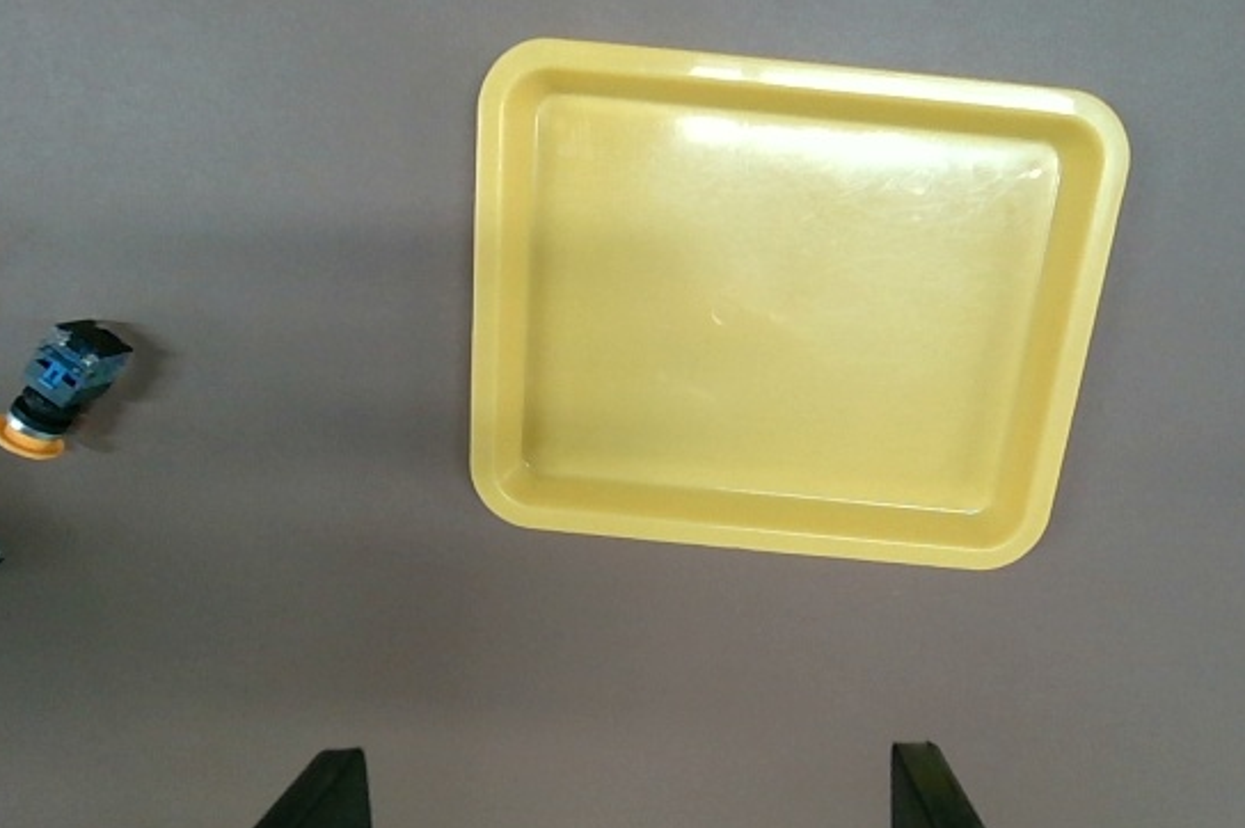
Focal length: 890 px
From this photo, how wide is the yellow tray?
0.328 metres

Depth reading at the yellow tray?
0.496 metres

